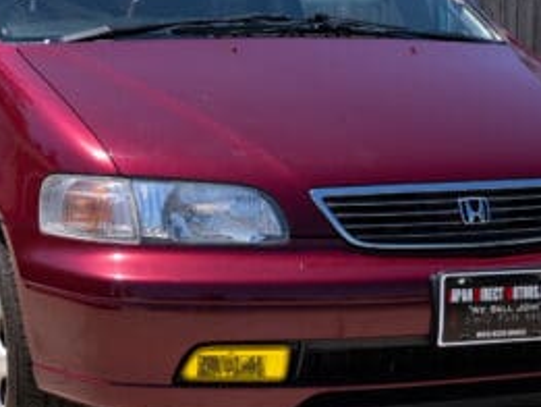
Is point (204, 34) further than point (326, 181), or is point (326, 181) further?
point (204, 34)

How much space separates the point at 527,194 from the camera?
13.7ft

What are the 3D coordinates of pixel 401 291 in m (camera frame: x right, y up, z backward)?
(0.31, -0.21, -3.92)

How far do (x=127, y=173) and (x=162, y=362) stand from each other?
1.52ft

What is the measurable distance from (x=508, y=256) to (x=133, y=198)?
0.94 metres

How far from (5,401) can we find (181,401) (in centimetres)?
67

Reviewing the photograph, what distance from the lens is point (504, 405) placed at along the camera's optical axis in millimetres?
4183

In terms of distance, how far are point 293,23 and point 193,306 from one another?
4.65 ft

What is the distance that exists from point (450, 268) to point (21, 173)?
1102mm

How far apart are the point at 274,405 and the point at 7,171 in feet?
3.07

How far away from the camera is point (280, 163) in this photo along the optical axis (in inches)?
158

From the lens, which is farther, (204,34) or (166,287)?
(204,34)

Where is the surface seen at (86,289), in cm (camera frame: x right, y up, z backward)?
(-44, -20, -389)

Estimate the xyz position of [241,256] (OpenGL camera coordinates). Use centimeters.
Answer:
(-7, -13, -391)

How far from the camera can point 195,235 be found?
3935 millimetres

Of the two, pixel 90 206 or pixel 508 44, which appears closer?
pixel 90 206

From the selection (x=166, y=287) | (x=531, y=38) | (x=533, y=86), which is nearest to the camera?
(x=166, y=287)

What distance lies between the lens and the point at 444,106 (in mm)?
4419

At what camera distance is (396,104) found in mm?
4374

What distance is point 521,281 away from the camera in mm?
4058

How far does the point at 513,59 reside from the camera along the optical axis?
5.02 metres

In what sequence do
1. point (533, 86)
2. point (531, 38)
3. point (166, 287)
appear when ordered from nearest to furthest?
point (166, 287) < point (533, 86) < point (531, 38)

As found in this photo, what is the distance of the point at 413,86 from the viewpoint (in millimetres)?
4535
